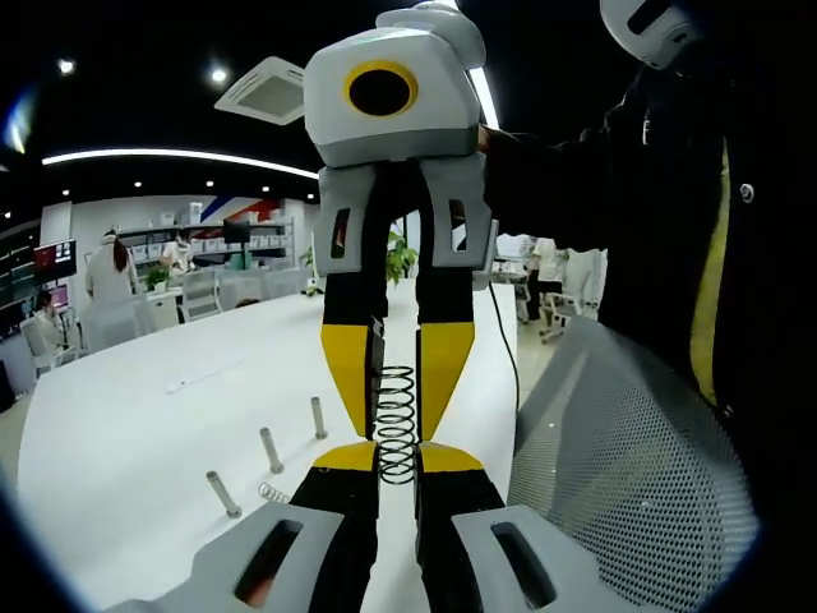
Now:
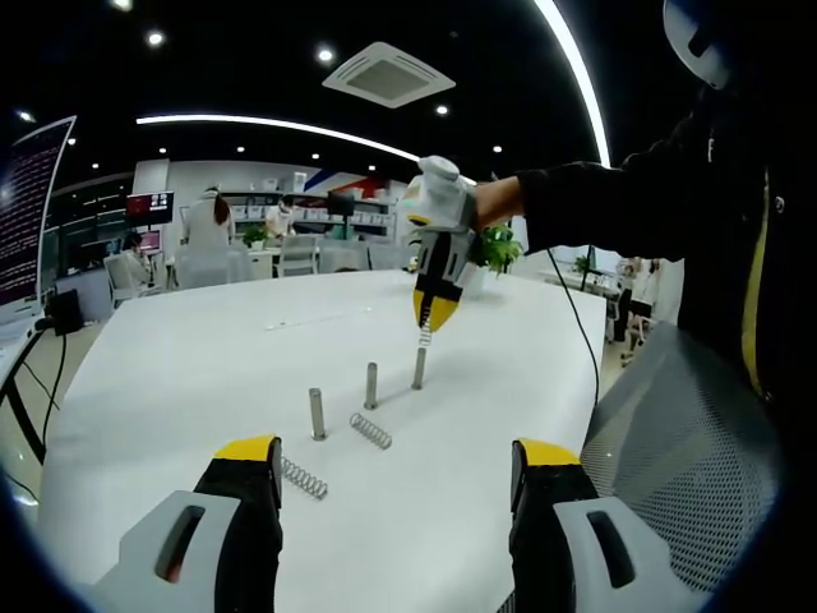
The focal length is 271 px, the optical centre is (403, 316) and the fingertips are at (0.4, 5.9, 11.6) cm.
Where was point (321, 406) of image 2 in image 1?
[223, 486]
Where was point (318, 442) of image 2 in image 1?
[234, 520]
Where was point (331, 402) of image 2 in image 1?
[238, 474]
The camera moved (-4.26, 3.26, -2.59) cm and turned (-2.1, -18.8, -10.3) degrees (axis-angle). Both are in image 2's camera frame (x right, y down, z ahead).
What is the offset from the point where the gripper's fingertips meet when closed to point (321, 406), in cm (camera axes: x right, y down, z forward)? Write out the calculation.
Same point in image 1: (223, 486)
Lens distortion: too large to triangulate
Depth: about 24.2 cm
Right of the camera: about -8.0 cm
Down from the camera: about 8.6 cm
Offset = (right, down, depth) - fingertips = (-8.0, 8.6, 24.2) - (0.4, 5.9, 11.6) = (-8.4, 2.7, 12.6) cm
Between the fingers? no
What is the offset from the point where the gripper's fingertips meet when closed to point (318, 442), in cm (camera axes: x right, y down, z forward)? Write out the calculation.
Same point in image 1: (234, 520)
Lens distortion: too large to triangulate
Depth: about 24.6 cm
Right of the camera: about -8.7 cm
Down from the camera: about 12.8 cm
Offset = (right, down, depth) - fingertips = (-8.7, 12.8, 24.6) - (0.4, 5.9, 11.6) = (-9.1, 6.9, 13.0) cm
Between the fingers? no
